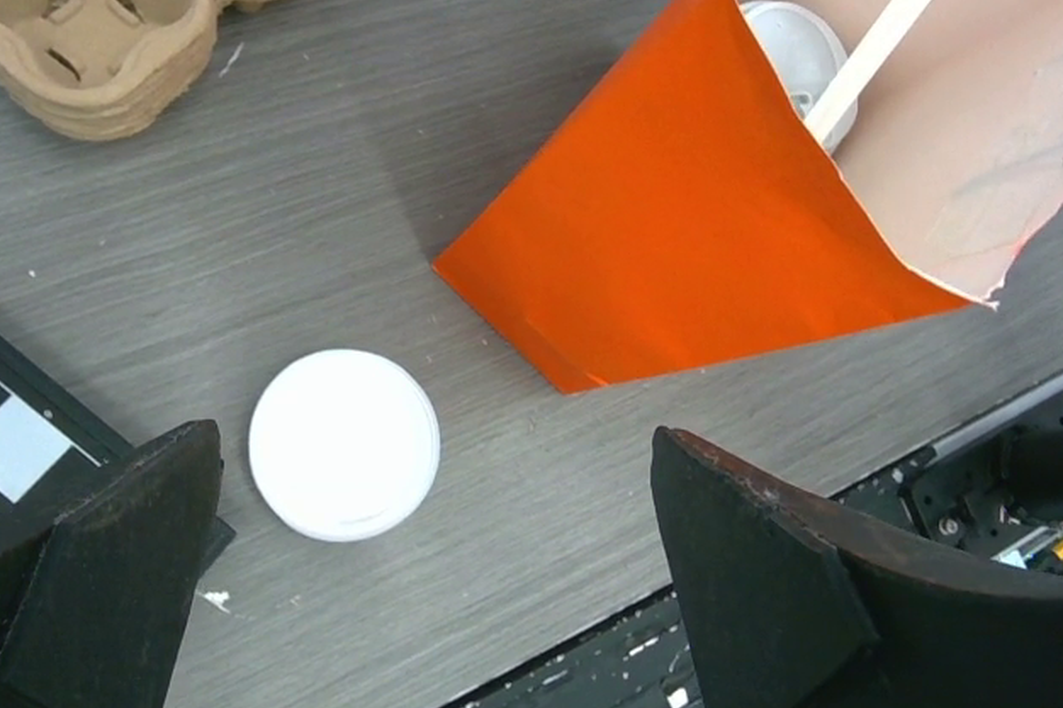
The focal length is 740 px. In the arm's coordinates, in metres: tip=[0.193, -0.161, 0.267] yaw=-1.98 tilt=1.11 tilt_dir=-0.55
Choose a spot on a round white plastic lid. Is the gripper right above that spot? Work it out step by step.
Round white plastic lid: at (343, 443)
Spot straight below the gripper: (319, 486)
Gap right in the image ≈ 0.011 m
Gap up in the image ≈ 0.021 m
Image right, in the arm's axes = (cos(yaw), sin(yaw)) = (cos(-1.98), sin(-1.98)) = (-0.398, -0.917)
Image up, in the arm's axes = (-sin(yaw), cos(yaw)) = (0.917, -0.398)
Move = gap right × image right + gap up × image up = 0.011 × (-0.398, -0.917) + 0.021 × (0.917, -0.398) = (0.015, -0.018) m
New position = tip + move = (0.193, -0.161) + (0.015, -0.018) = (0.208, -0.179) m
Length of the move = √(0.015² + (-0.018)²) = 0.023 m
Lined up (within 0.02 m)? 0.023 ≥ 0.02, so no
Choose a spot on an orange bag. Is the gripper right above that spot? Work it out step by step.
Orange bag: at (683, 247)
Spot straight below the gripper: (319, 486)
Gap right in the image ≈ 0.106 m
Gap up in the image ≈ 0.078 m
Image right, in the arm's axes = (cos(yaw), sin(yaw)) = (cos(-1.98), sin(-1.98)) = (-0.398, -0.917)
Image up, in the arm's axes = (-sin(yaw), cos(yaw)) = (0.917, -0.398)
Move = gap right × image right + gap up × image up = 0.106 × (-0.398, -0.917) + 0.078 × (0.917, -0.398) = (0.029, -0.128) m
New position = tip + move = (0.193, -0.161) + (0.029, -0.128) = (0.222, -0.289) m
Length of the move = √(0.029² + (-0.128)²) = 0.131 m
Lined up (within 0.02 m)? 0.131 ≥ 0.02, so no
